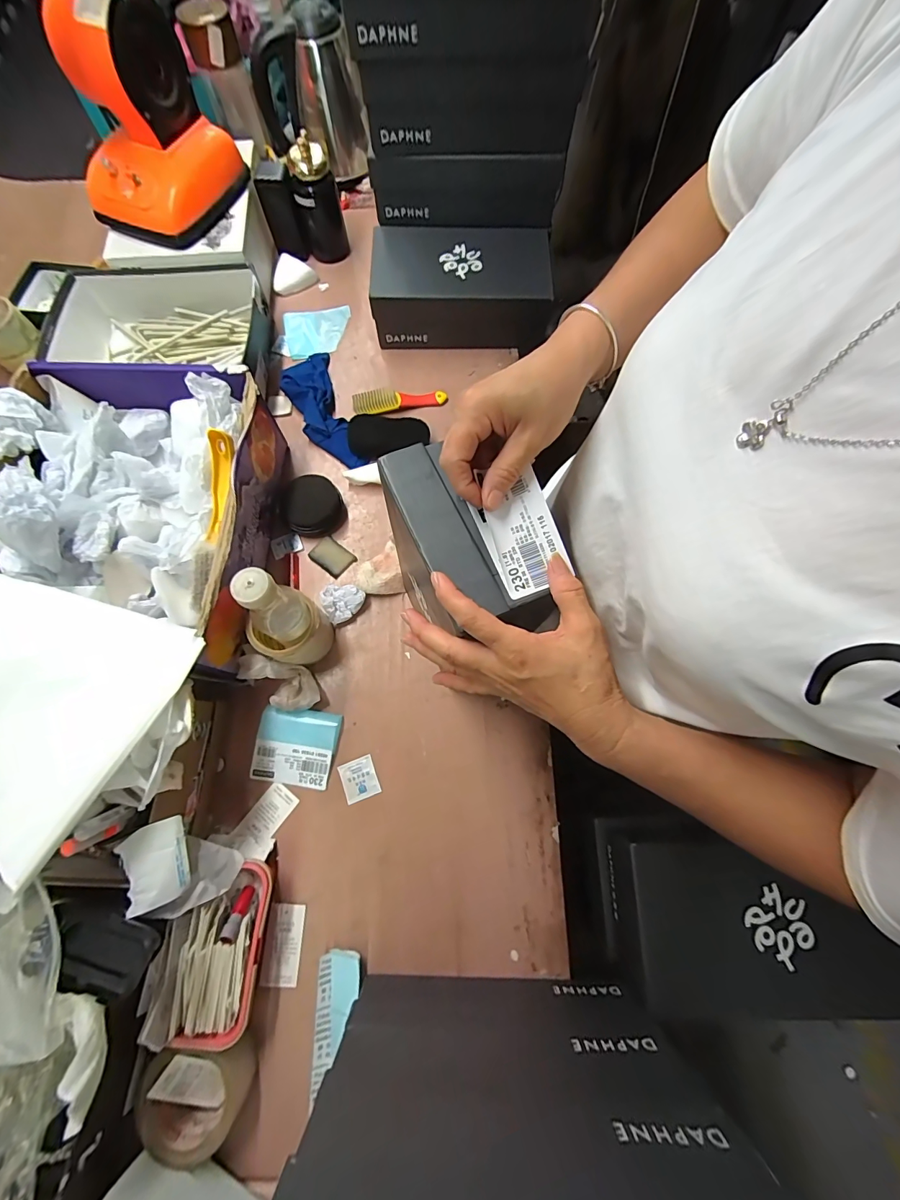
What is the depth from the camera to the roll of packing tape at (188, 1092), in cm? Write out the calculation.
Opposite edges: (247, 1032), (179, 1170)
Physical size parallel to the image plane: about 16.0 cm
Apparent size = sqrt((247 - 179)^2 + (1170 - 1032)^2) = 154 px
Focal length: about 410 px
Depth = focal length * physical size / apparent size = 410 * 16.0 / 154 = 42.6 cm
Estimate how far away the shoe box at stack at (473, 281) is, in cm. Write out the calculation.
Opposite edges: (369, 289), (553, 289)
Physical size parallel to the image plane: about 32.5 cm
Apparent size = 553 - 369 = 184 px
Depth = focal length * physical size / apparent size = 410 * 32.5 / 184 = 72.4 cm
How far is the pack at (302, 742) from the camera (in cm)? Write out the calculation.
Opposite edges: (256, 738), (335, 754)
Physical size parallel to the image plane: about 10.7 cm
Apparent size = sqrt((335 - 256)^2 + (754 - 738)^2) = 81 px
Depth = focal length * physical size / apparent size = 410 * 10.7 / 81 = 54.2 cm
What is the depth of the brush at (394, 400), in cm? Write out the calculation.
Opposite edges: (352, 401), (447, 401)
Physical size parallel to the image plane: about 16.3 cm
Apparent size = 447 - 352 = 95 px
Depth = focal length * physical size / apparent size = 410 * 16.3 / 95 = 70.3 cm
